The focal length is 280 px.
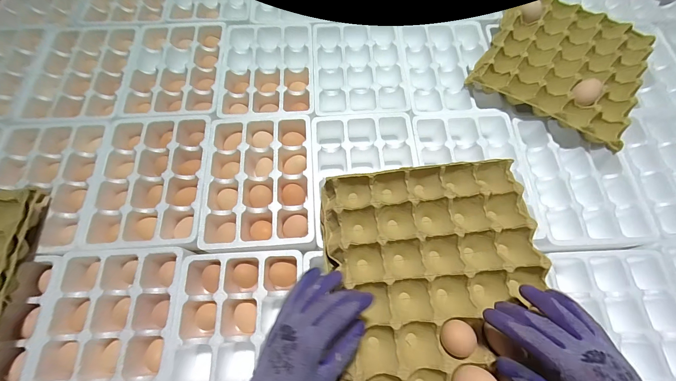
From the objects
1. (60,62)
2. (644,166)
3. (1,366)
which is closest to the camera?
(1,366)

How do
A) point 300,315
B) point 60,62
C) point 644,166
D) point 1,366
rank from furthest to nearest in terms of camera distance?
point 60,62 → point 644,166 → point 1,366 → point 300,315

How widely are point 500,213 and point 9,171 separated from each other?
80.4 centimetres

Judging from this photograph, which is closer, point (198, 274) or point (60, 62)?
point (198, 274)

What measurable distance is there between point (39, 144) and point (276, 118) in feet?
1.368

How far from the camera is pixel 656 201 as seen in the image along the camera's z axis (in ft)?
1.601

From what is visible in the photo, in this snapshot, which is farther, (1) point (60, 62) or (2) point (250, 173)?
(1) point (60, 62)

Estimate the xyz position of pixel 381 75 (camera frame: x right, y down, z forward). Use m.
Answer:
(0.089, -0.233, 0.578)

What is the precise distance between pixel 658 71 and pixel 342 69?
2.175ft

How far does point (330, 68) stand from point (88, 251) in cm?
52.8

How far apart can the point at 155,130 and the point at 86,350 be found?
0.363 meters

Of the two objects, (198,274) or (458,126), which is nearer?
(198,274)

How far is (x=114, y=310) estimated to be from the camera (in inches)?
17.04

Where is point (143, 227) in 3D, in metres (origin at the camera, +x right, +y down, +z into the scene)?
(-0.336, 0.064, 0.490)

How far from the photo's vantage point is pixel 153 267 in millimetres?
452

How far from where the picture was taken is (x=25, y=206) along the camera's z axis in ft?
1.377

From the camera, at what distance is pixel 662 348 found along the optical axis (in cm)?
40.5

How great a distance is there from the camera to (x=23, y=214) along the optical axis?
0.414m

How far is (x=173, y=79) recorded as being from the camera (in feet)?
1.928

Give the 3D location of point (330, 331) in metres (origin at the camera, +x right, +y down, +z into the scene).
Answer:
(-0.007, 0.132, 0.268)

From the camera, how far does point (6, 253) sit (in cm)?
38.9

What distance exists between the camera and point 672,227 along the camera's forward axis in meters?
0.468

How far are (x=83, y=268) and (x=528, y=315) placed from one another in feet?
1.995
